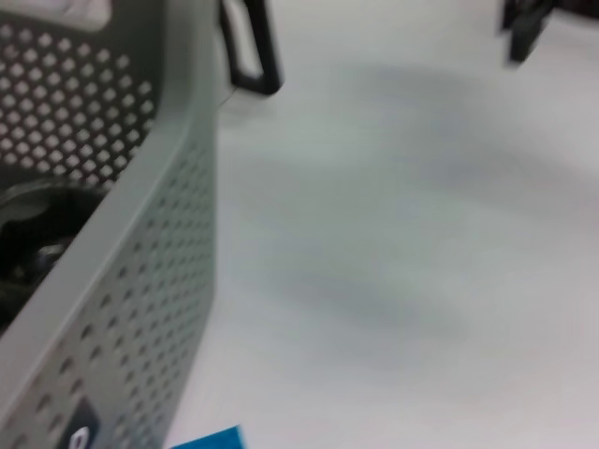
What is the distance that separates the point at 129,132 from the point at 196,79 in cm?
13.4

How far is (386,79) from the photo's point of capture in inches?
19.66

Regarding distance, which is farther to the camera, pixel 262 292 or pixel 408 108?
pixel 408 108

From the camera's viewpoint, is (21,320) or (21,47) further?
(21,47)

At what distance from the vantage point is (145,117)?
11.14 inches

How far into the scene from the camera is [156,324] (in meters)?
0.202

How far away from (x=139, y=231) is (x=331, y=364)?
0.160m

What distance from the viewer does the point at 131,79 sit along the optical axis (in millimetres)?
269

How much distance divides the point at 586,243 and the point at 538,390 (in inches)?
4.97

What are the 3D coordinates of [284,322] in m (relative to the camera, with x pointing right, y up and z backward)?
(-0.005, -0.052, -0.313)

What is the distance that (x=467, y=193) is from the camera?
0.402 meters

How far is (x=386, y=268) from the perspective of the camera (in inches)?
13.62

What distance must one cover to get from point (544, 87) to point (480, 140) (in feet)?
0.380

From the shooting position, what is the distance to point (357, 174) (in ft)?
1.332

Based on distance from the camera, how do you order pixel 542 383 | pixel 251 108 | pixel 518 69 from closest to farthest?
pixel 542 383 → pixel 251 108 → pixel 518 69

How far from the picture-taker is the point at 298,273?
1.109 ft

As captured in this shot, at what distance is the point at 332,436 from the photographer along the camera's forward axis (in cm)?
27.1

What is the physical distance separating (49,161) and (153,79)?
95 mm

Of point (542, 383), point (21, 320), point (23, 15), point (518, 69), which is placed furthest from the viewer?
point (518, 69)

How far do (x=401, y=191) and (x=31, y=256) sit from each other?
0.782 ft

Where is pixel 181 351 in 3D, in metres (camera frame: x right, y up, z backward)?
(-0.048, -0.053, -0.244)

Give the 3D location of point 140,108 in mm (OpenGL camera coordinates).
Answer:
(-74, 59, -280)

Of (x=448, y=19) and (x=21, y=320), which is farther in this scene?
(x=448, y=19)
